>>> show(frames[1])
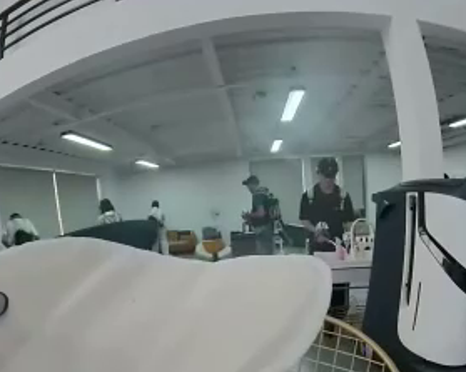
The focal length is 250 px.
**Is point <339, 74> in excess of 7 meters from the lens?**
no

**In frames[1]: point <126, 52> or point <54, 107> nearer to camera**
point <126, 52>

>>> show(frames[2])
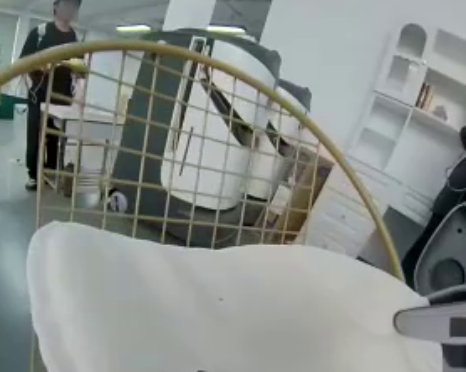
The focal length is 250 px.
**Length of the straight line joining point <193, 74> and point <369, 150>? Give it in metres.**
1.43 meters

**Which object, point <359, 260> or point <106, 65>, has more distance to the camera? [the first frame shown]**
point <106, 65>

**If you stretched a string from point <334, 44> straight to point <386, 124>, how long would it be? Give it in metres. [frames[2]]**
0.76 meters

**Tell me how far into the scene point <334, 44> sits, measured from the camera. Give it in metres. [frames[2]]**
2.07 meters

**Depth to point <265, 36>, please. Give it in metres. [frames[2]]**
2.38 meters

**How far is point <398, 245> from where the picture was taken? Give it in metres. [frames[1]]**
1.21 meters

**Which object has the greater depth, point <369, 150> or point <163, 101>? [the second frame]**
point <369, 150>

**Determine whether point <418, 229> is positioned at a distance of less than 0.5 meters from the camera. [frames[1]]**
no

